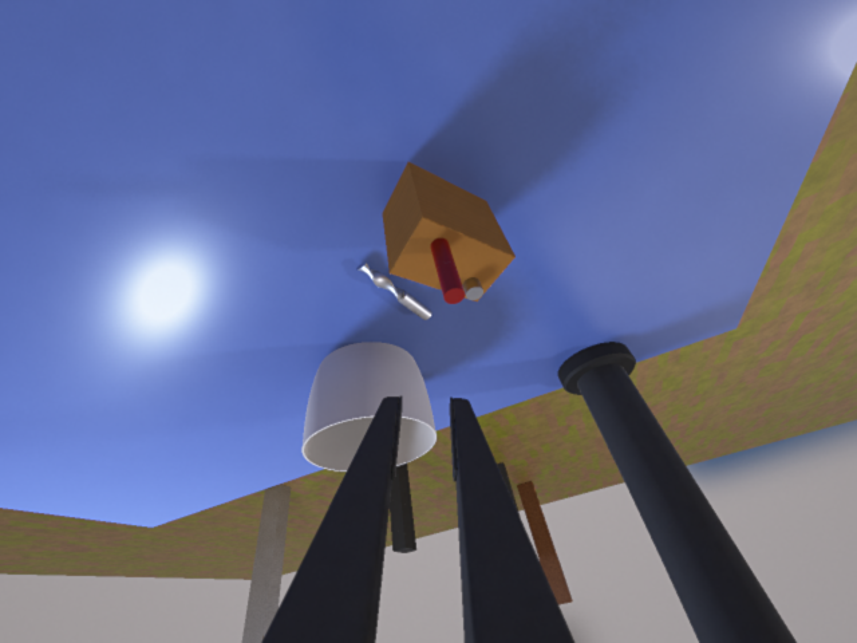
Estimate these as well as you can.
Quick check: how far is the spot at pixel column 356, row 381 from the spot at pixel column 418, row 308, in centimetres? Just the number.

8.2

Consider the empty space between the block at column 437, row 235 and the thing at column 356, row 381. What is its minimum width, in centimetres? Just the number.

12.1

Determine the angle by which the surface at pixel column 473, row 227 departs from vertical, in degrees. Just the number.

0

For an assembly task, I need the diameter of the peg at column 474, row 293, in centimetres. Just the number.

1.1

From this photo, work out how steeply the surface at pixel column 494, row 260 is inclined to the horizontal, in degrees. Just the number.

0

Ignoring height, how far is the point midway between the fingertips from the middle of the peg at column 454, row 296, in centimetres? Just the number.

2.5

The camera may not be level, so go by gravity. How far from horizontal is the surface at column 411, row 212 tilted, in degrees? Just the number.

90

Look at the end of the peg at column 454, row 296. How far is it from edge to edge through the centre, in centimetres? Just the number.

1.0

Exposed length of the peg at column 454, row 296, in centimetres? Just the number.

4.0

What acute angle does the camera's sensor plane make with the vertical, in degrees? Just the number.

41

